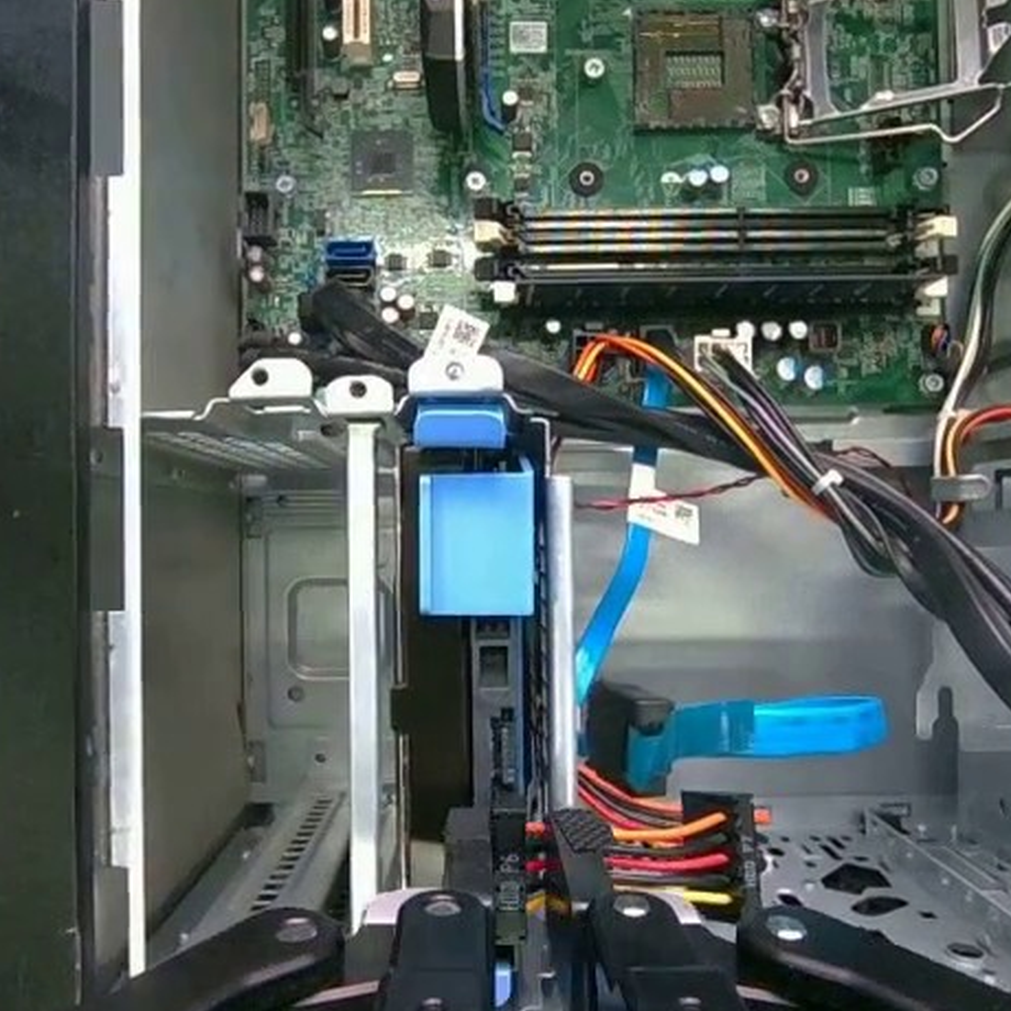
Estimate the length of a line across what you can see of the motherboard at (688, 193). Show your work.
Physical size ≈ 24.1 cm
Edges: (242, 193), (943, 193)
Size in pixels = 943 - 242 = 701 px
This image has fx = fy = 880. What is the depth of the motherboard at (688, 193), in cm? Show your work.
Depth = focal length × physical size / size in pixels = 880 × 24.1 / 701 = 30.3 cm
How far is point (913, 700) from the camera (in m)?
0.31
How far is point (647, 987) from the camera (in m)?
0.09
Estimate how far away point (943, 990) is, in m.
0.10
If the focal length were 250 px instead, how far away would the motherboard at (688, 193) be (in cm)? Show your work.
Depth = focal length × physical size / size in pixels = 250 × 24.1 / 701 = 8.6 cm
